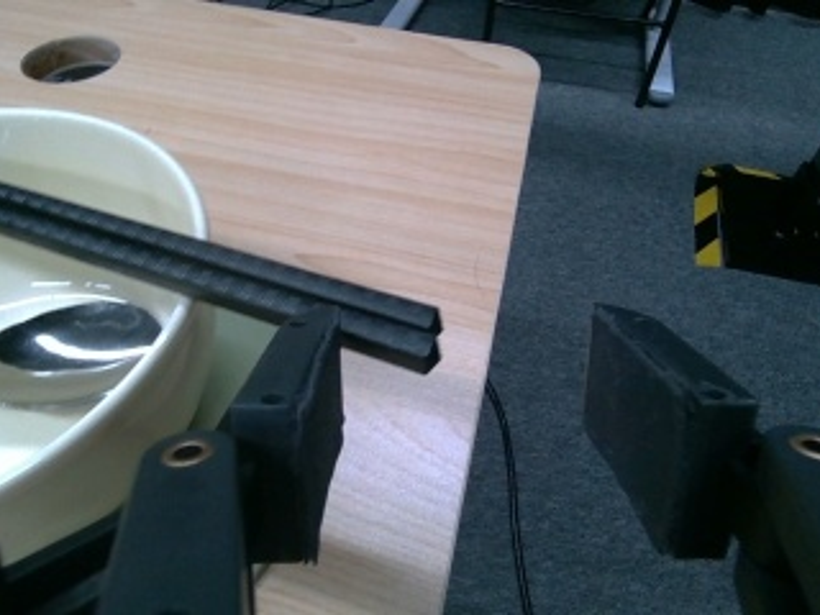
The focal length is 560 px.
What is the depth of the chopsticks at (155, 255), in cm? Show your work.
Physical span ≈ 1.1 cm
Opposite edges: (147, 280), (163, 231)
Span in pixels = √((163 - 147)² + (280 - 231)²) = 52 px
Distance = focal length × physical span / span in pixels = 560 × 1.1 / 52 = 11.8 cm
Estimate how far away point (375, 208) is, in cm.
23.9
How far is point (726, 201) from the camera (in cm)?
121.6
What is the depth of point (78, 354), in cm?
15.1
